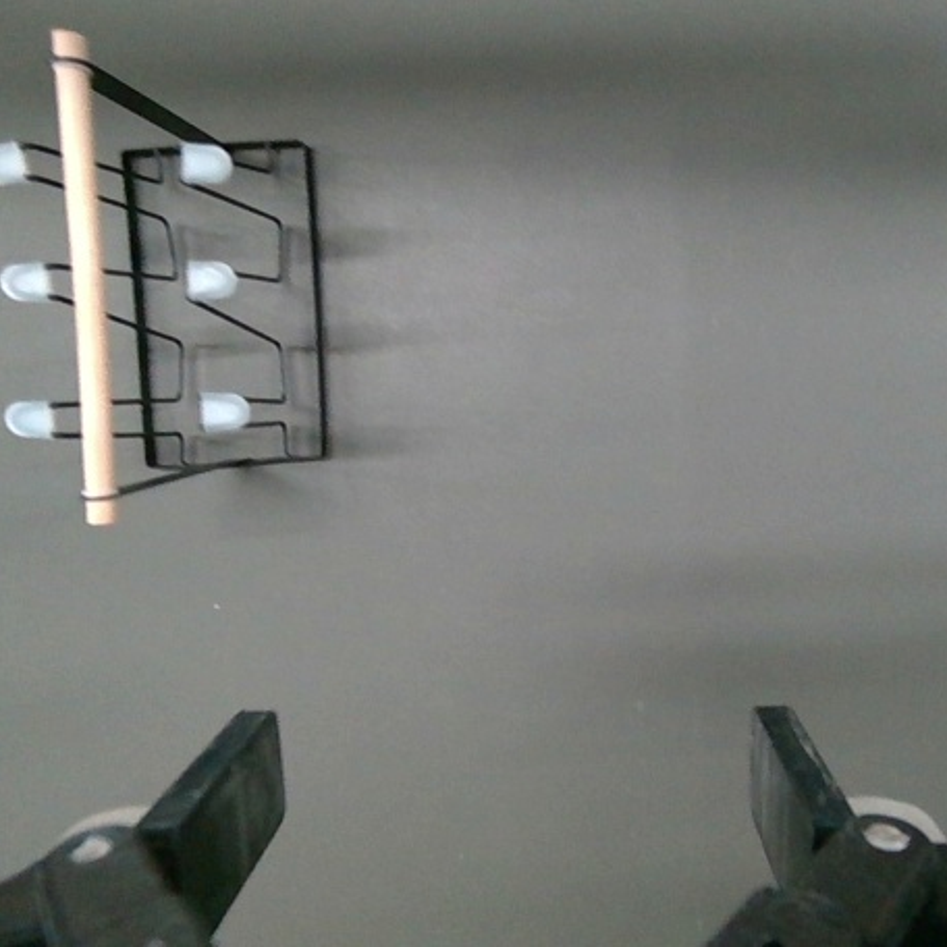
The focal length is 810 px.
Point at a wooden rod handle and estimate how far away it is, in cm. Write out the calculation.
Position in the image: (67, 44)
Edges: (68, 31), (104, 524)
Size in the image = sqrt((104 - 68)^2 + (524 - 31)^2) = 494 px
Physical size: about 25.2 cm
Depth = focal length * physical size / size in the image = 810 * 25.2 / 494 = 41.3 cm
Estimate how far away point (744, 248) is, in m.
0.58
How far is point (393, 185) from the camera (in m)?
0.57
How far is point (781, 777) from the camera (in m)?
0.13
